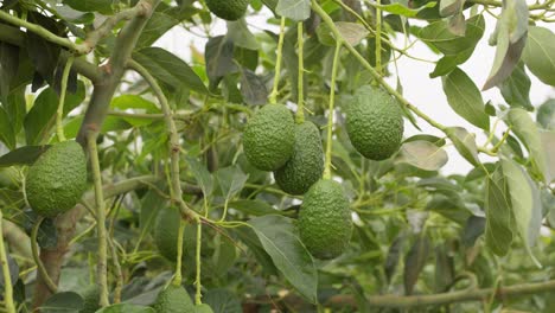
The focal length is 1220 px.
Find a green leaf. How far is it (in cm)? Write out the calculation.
Location: (524, 204)
Edge pixels: (511, 160), (540, 266)
Span in the image = √((540 - 511)² + (266 - 160)²) = 110 px
True span ≈ 12.5 cm
Distance from the camera = focal length × true span / span in the image = 1220 × 12.5 / 110 = 138.6 cm
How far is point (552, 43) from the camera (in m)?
1.636
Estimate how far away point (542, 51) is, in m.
1.650
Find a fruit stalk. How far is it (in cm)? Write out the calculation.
Location: (99, 221)
Edge pixels: (93, 133), (104, 306)
Span in the image = √((104 - 93)² + (306 - 133)²) = 173 px
True span ≈ 21.6 cm
Distance from the camera = focal length × true span / span in the image = 1220 × 21.6 / 173 = 152.3 cm
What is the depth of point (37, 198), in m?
1.477
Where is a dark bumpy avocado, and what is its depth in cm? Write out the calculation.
Location: (325, 219)
Edge pixels: (325, 179), (325, 259)
Span in the image = 259 - 179 = 80 px
True span ≈ 9.9 cm
Distance from the camera = focal length × true span / span in the image = 1220 × 9.9 / 80 = 151.0 cm
